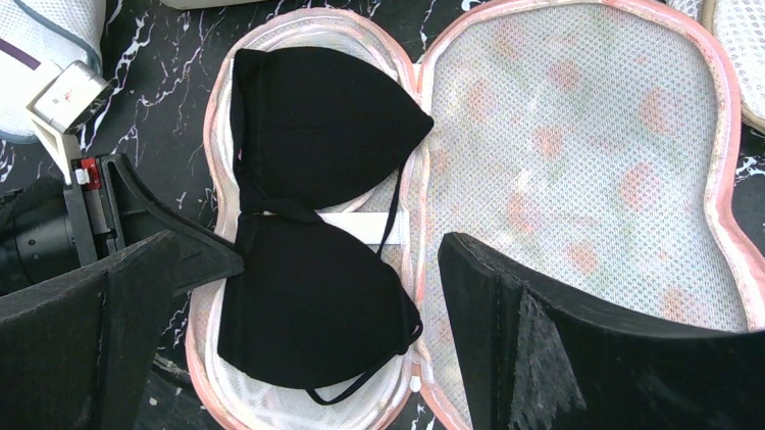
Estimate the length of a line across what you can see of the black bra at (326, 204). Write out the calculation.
Physical size ≈ 24.4 cm
Opposite edges: (316, 401), (335, 51)
Apparent size = √((335 - 316)² + (401 - 51)²) = 351 px
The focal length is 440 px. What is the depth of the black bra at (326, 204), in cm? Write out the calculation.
Distance = focal length × physical size / apparent size = 440 × 24.4 / 351 = 30.6 cm
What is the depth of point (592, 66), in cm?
28.2
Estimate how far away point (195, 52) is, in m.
0.402
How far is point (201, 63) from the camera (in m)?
0.399
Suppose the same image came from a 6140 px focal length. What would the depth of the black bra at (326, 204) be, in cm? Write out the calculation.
Distance = focal length × physical size / apparent size = 6140 × 24.4 / 351 = 426.8 cm
